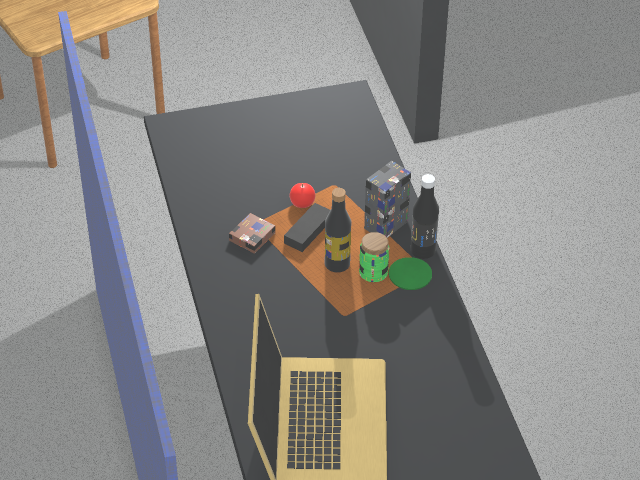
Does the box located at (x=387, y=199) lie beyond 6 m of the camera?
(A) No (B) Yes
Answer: A
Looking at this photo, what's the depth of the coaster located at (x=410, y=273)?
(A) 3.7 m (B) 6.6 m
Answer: A
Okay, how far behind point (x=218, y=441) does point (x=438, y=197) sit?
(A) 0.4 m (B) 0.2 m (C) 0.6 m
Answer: C
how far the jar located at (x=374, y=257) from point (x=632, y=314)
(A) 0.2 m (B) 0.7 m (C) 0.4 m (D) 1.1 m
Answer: D
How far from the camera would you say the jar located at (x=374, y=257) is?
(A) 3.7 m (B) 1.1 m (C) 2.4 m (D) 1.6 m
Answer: A
